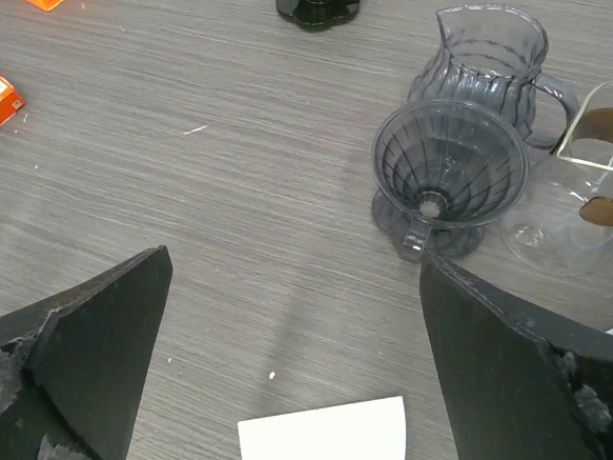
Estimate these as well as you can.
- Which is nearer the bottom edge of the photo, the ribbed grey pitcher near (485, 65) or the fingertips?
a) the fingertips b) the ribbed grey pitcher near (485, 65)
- a
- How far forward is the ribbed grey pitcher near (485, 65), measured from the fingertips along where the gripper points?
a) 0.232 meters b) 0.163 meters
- a
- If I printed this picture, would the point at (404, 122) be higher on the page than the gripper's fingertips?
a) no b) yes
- b
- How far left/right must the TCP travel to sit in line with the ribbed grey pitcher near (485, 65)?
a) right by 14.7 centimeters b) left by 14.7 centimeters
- a
